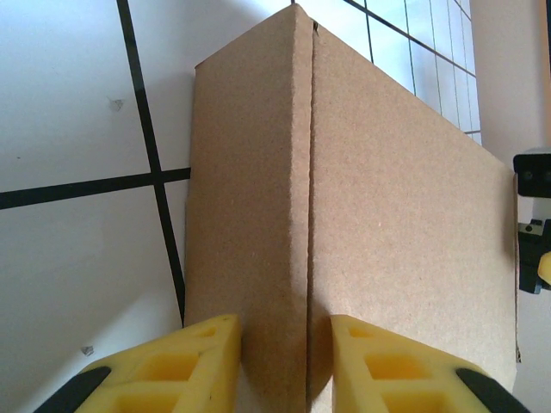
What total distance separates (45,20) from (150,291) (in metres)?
0.08

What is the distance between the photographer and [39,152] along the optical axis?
0.09 m

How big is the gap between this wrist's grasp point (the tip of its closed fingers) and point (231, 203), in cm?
3.9

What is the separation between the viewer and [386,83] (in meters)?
0.12

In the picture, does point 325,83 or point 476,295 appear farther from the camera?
point 476,295

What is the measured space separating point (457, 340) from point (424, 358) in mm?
124

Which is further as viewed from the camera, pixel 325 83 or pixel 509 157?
pixel 509 157

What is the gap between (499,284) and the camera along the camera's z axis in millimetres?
236

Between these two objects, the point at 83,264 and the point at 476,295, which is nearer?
the point at 83,264

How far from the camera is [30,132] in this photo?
0.09 m

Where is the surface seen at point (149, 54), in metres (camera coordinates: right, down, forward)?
(-0.042, -0.051, 0.113)

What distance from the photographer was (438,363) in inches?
2.61

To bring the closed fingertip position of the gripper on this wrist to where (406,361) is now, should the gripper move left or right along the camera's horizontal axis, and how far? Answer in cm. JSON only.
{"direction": "right", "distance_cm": 2.6}

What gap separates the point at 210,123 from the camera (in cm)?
11.5

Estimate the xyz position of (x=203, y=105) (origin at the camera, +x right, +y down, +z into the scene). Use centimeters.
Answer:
(-2.5, -3.6, 11.9)

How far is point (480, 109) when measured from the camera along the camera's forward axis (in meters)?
0.69

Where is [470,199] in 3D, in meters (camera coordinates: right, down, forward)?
(0.113, -0.005, 0.194)

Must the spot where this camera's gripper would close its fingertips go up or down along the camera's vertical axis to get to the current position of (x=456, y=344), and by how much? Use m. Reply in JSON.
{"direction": "down", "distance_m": 0.034}

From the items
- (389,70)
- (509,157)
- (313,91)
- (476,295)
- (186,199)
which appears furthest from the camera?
(509,157)

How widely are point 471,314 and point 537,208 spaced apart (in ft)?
0.59

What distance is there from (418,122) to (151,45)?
0.11 m

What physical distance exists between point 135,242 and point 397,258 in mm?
90

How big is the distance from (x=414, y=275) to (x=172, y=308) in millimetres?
93

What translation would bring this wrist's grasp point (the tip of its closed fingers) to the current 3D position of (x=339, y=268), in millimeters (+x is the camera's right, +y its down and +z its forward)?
(17, -17, 4)

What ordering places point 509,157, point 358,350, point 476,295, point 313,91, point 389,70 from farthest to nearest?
point 509,157
point 389,70
point 476,295
point 313,91
point 358,350

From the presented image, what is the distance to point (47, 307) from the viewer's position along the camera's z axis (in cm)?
8.7

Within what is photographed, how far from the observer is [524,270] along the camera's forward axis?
0.29m
